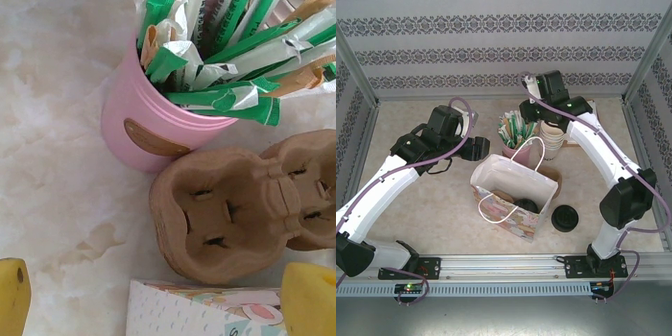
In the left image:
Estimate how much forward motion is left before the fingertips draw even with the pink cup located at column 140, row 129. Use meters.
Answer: 0.202 m
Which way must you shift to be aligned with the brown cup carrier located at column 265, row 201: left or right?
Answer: right
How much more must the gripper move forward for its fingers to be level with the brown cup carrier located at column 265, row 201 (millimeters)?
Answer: 199 mm
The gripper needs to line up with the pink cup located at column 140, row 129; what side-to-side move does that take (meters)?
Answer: 0.012 m left
